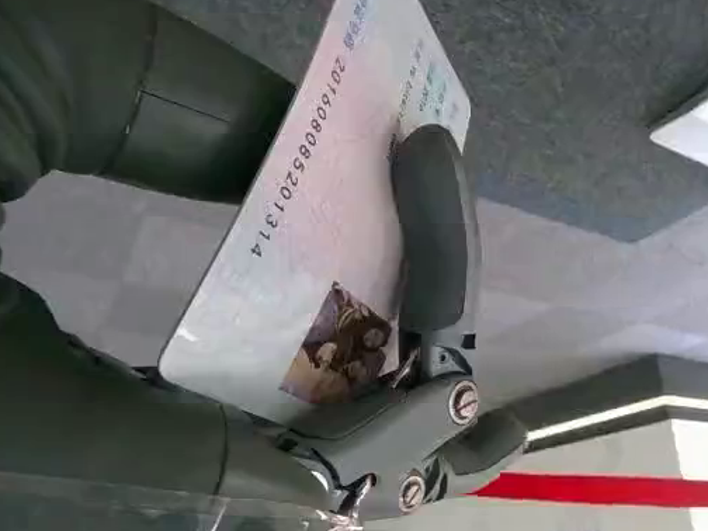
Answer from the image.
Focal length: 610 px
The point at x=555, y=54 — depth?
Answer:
119.3 centimetres
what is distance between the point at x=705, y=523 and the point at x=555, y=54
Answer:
266.5 centimetres
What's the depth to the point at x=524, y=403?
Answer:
399.7 centimetres
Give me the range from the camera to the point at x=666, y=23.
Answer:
110.6 centimetres
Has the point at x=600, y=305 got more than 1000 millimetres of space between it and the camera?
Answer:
yes
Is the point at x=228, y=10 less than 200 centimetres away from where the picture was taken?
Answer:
yes
